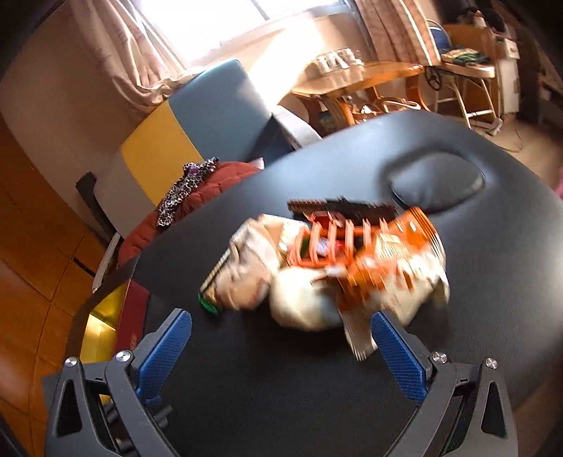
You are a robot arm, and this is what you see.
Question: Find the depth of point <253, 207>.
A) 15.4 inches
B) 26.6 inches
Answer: A

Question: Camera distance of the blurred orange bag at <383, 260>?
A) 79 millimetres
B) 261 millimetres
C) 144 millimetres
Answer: C

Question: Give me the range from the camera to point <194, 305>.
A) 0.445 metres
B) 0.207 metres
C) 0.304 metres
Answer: C

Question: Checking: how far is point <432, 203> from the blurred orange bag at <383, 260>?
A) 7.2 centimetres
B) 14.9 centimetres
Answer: B

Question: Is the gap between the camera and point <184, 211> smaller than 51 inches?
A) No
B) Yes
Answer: B

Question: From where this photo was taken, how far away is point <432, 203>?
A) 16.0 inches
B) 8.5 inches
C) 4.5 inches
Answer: B

